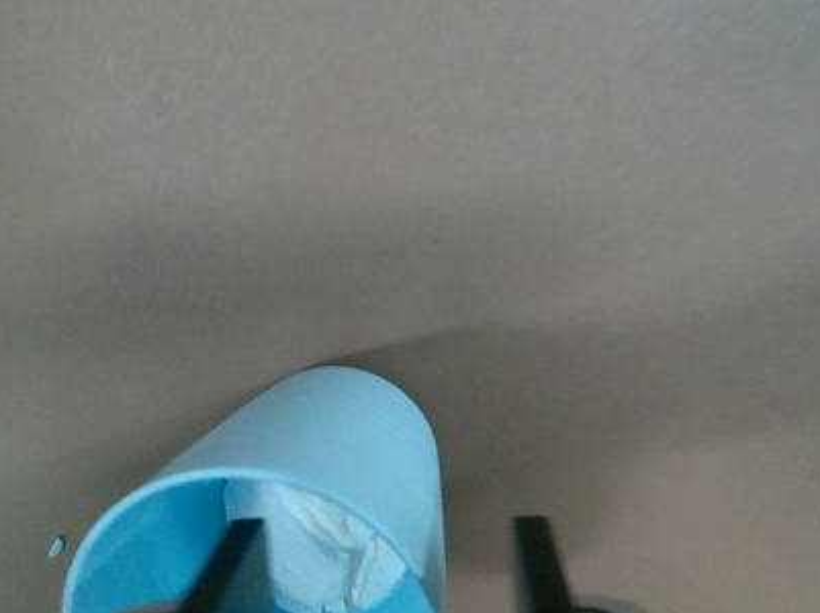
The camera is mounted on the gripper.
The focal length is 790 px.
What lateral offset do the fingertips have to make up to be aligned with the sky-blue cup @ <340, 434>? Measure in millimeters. From here, 11 mm to the left.
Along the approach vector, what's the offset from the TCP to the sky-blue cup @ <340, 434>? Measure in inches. Around 0.4 in to go.
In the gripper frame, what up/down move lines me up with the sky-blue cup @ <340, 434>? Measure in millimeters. Move 22 mm up.
